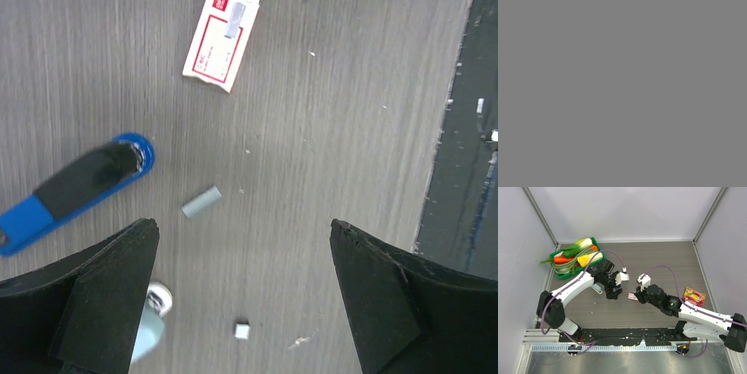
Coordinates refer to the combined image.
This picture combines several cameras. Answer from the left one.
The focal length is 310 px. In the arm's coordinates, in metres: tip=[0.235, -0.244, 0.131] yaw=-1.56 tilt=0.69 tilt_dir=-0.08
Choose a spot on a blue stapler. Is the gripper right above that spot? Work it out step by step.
Blue stapler: pixel (70, 191)
Where the gripper would land: (234, 184)
Error right in the image ≈ -0.108 m
Error up in the image ≈ 0.007 m, ignoring height (the point only appears below the landing spot because of the viewpoint)
Image right, in the arm's axes = (cos(yaw), sin(yaw)) = (cos(-1.56), sin(-1.56)) = (0.011, -1.000)
Image up, in the arm's axes = (-sin(yaw), cos(yaw)) = (1.000, 0.011)
Move = error right * image right + error up * image up = -0.108 * (0.011, -1.000) + 0.007 * (1.000, 0.011) = (0.006, 0.108) m
Goal = tip + move = (0.235, -0.244) + (0.006, 0.108) = (0.241, -0.136) m
Length of the move = sqrt(0.006^2 + 0.108^2) = 0.108 m
Lined up (within 0.02 m)? 0.108 >= 0.02, so no
